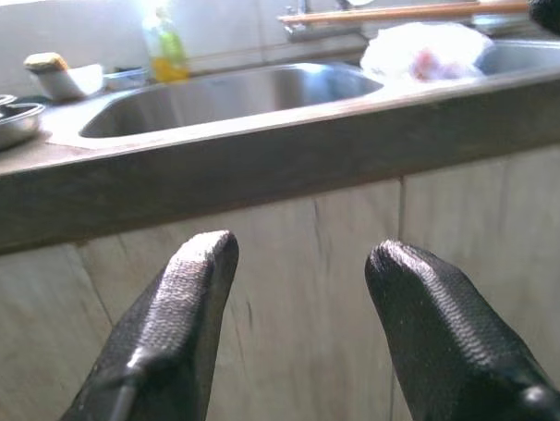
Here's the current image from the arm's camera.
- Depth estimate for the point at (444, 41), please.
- 560 mm
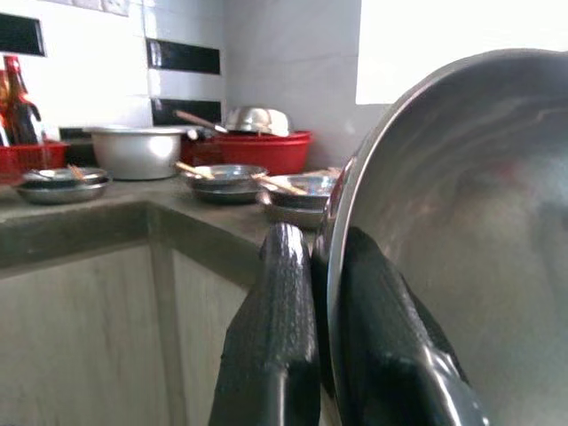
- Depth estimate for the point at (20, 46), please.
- 930 mm
